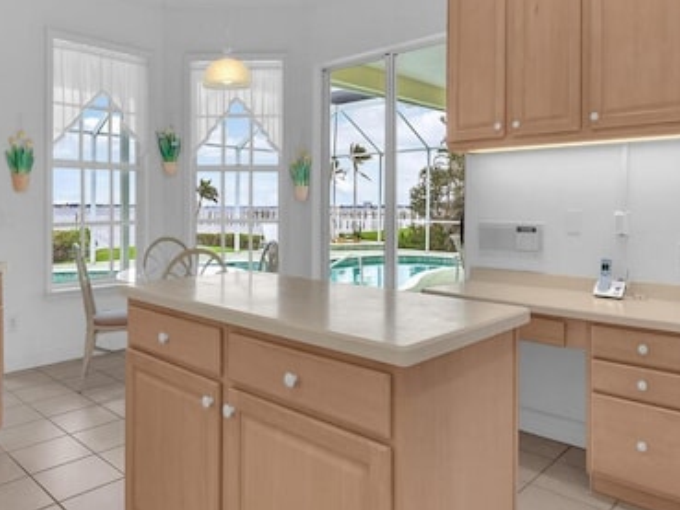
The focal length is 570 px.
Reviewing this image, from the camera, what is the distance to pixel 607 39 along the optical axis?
2.65m

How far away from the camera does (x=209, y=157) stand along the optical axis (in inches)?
202

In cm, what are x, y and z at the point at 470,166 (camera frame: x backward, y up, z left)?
(-346, 53, -76)

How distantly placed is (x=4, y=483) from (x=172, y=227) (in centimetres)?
290

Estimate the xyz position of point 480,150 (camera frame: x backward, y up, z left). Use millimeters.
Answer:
(-3142, 574, -737)

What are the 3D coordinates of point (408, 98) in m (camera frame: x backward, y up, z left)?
(-4.59, 1.27, -0.53)

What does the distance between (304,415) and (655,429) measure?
66.8 inches

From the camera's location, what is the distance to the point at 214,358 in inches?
64.5

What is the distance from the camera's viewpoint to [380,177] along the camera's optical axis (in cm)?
478

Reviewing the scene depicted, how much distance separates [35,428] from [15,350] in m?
1.27

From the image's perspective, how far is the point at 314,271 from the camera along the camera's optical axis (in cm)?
520

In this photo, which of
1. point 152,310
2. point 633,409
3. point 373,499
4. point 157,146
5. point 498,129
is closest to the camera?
point 373,499

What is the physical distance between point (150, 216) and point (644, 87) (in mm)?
3885

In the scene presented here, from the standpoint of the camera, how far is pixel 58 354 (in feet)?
14.4

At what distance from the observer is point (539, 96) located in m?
2.86

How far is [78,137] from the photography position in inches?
178

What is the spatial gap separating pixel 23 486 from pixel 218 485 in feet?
4.62

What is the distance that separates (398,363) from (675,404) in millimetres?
1694

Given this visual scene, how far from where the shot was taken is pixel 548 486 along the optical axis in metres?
2.77

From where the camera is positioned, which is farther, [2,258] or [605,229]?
[2,258]

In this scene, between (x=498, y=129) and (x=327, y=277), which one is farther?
(x=327, y=277)

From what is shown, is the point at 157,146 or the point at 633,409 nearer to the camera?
the point at 633,409

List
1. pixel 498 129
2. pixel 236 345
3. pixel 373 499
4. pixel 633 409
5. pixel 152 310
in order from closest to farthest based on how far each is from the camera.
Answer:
pixel 373 499, pixel 236 345, pixel 152 310, pixel 633 409, pixel 498 129
